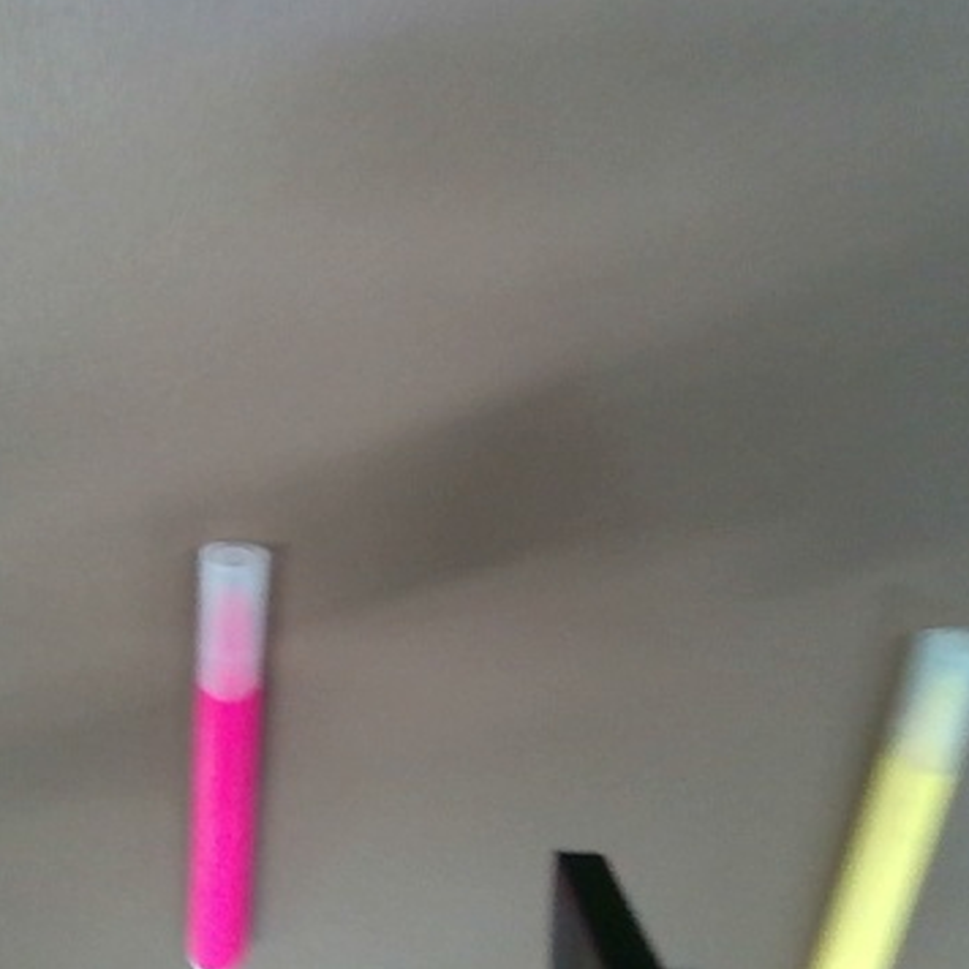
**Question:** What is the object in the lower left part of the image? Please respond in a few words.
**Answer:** A pink pen or marker

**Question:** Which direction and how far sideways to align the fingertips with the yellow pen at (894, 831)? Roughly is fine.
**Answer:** Right by 16 cm.

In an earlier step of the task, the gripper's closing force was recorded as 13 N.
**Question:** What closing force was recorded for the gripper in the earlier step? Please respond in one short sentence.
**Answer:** The recorded closing force was 13 N.

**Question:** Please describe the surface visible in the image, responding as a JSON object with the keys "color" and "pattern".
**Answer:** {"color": "greyish brown", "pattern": "plain"}

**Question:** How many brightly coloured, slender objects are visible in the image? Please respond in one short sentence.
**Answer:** There are two brightly coloured, slender objects visible.

